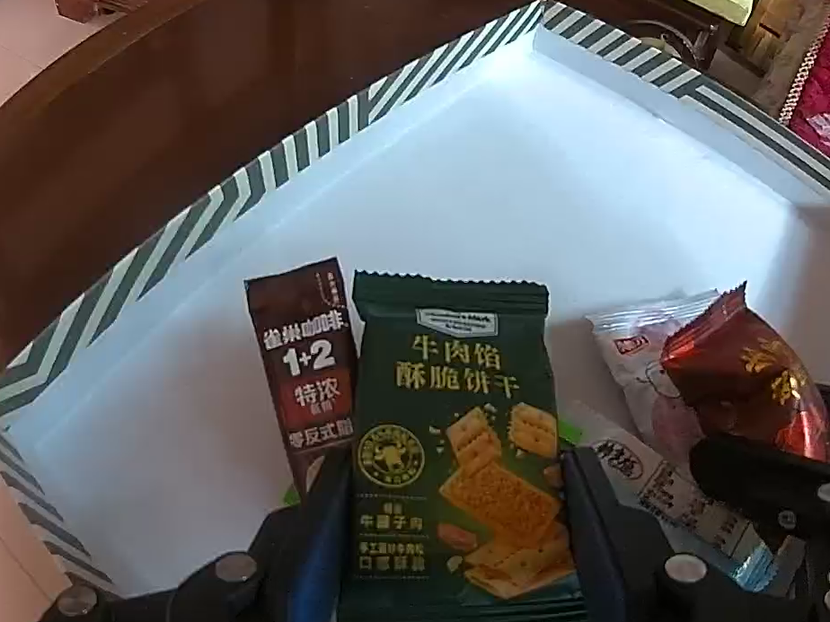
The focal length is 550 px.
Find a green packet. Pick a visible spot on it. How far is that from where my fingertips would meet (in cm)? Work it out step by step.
Where the fingertips would meet: pixel (457, 464), depth ≈ 13.1 cm
Green packet: pixel (457, 558), depth ≈ 10.1 cm
Forward = object depth - fingertip depth = 10.1 - 13.1 = -3.0 cm
Right of the fingertips ≈ 0.0 cm
Down from the fingertips ≈ 1.2 cm
Straight-line distance = √(forward² + right² + down²) = √((-3.0)² + 0.0² + 1.2²) = 3.2 cm
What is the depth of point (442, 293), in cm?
14.2
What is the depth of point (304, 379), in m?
0.13
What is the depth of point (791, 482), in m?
0.11
